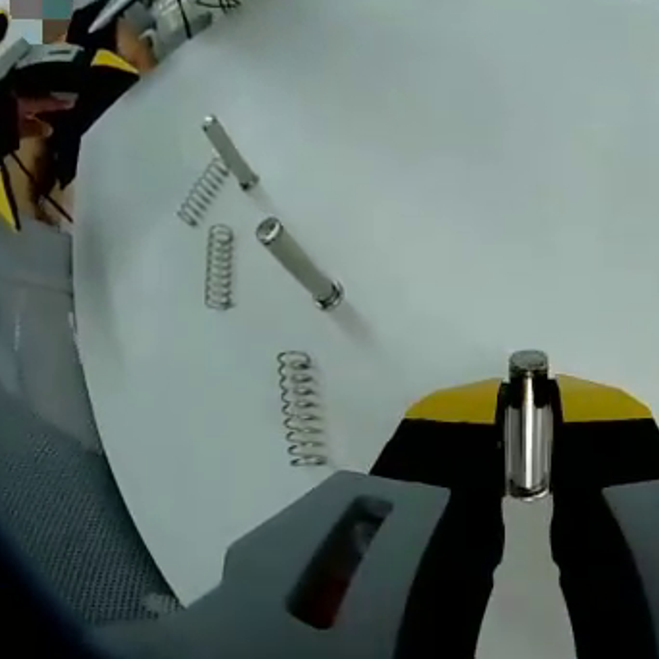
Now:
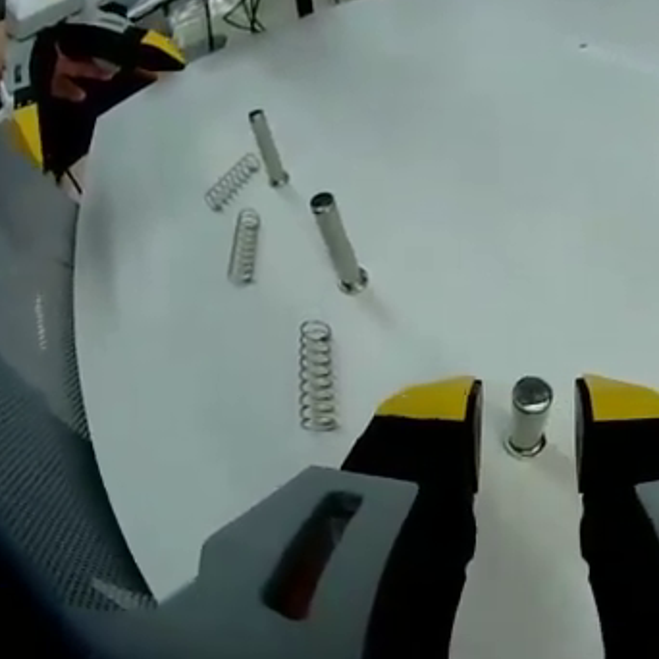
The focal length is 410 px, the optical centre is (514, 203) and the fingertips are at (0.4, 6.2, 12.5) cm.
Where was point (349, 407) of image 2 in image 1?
[335, 439]
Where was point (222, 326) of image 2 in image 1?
[208, 358]
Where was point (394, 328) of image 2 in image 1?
[371, 343]
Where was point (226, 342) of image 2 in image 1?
[213, 374]
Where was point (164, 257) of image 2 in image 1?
[149, 285]
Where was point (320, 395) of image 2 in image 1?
[305, 428]
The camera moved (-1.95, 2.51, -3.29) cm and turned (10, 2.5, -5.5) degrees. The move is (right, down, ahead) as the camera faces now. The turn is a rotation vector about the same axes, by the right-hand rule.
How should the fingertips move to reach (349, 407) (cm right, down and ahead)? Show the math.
Match in image 1: (335, 439)
Lens distortion: too large to triangulate
Depth by eye: about 14.9 cm
Right of the camera: about -7.0 cm
Down from the camera: about 8.7 cm
From the fingertips = (right, down, depth) - fingertips = (-7.0, 8.7, 14.9) - (0.4, 6.2, 12.5) = (-7.4, 2.5, 2.4) cm
Between the fingers? no
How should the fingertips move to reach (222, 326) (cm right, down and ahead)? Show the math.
Match in image 1: (208, 358)
Lens distortion: too large to triangulate
Depth by eye: about 17.1 cm
Right of the camera: about -15.6 cm
Down from the camera: about 6.6 cm
From the fingertips = (right, down, depth) - fingertips = (-15.6, 6.6, 17.1) - (0.4, 6.2, 12.5) = (-16.0, 0.4, 4.6) cm
Between the fingers? no
